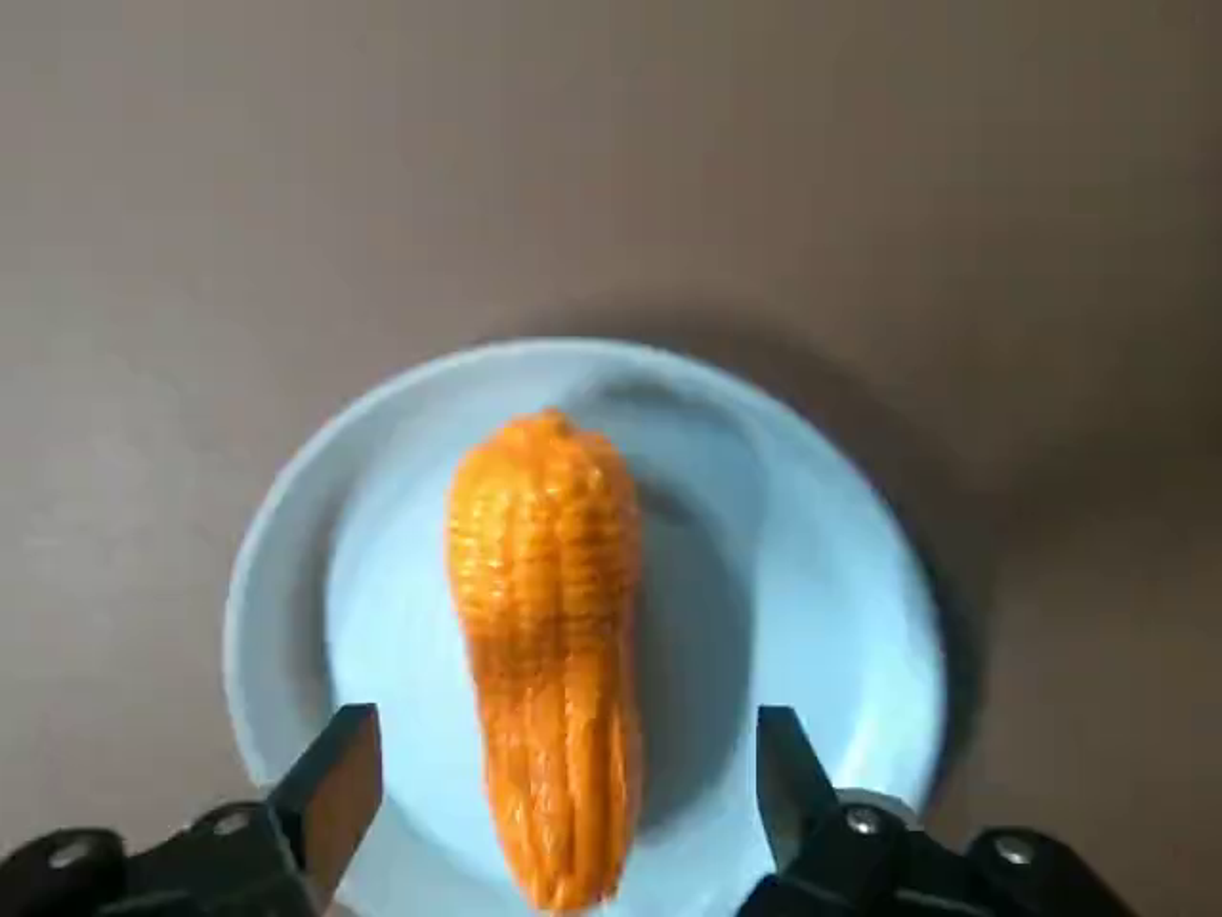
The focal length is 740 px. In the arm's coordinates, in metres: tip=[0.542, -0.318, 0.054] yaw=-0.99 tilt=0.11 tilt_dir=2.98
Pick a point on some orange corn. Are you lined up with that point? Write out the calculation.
Orange corn: pixel (550, 652)
Where the gripper would land: (576, 706)
Offset right in the image ≈ -0.006 m
Offset up in the image ≈ 0.013 m
Image right, in the arm's axes = (cos(yaw), sin(yaw)) = (cos(-0.99), sin(-0.99)) = (0.549, -0.836)
Image up, in the arm's axes = (-sin(yaw), cos(yaw)) = (0.836, 0.549)
Move = offset right × image right + offset up × image up = -0.006 × (0.549, -0.836) + 0.013 × (0.836, 0.549) = (0.008, 0.012) m
Target = tip + move = (0.542, -0.318) + (0.008, 0.012) = (0.550, -0.306) m
Length of the move = √(0.008² + 0.012²) = 0.014 m
Lined up (within 0.02 m)? 0.014 < 0.02, so yes
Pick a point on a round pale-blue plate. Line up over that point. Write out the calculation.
Round pale-blue plate: pixel (820, 612)
Where the gripper would land: (576, 706)
Offset right in the image ≈ 0.059 m
Offset up in the image ≈ 0.008 m
Image right, in the arm's axes = (cos(yaw), sin(yaw)) = (cos(-0.99), sin(-0.99)) = (0.549, -0.836)
Image up, in the arm's axes = (-sin(yaw), cos(yaw)) = (0.836, 0.549)
Move = offset right × image right + offset up × image up = 0.059 × (0.549, -0.836) + 0.008 × (0.836, 0.549) = (0.039, -0.045) m
Target = tip + move = (0.542, -0.318) + (0.039, -0.045) = (0.581, -0.363) m
Length of the move = √(0.039² + (-0.045)²) = 0.060 m
Lined up already (within 0.02 m)? 0.060 ≥ 0.02, so no
